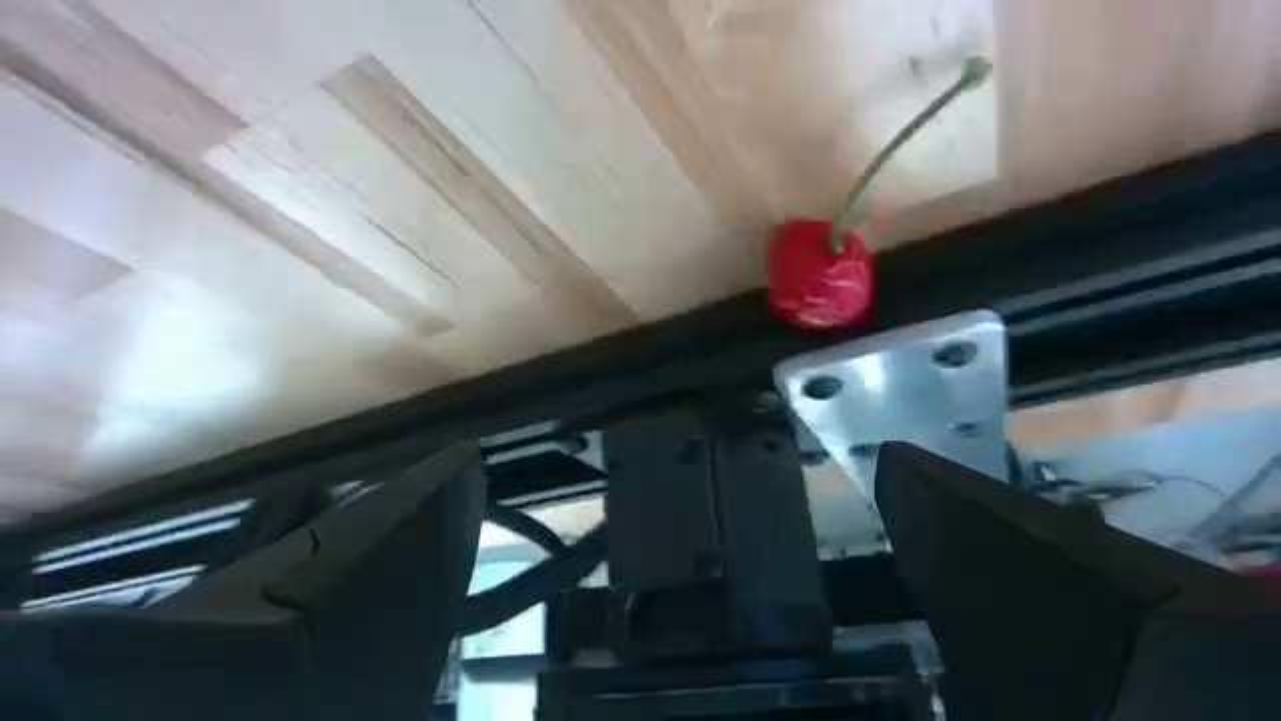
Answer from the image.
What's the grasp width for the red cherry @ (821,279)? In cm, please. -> 2.1 cm
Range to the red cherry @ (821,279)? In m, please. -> 0.136 m
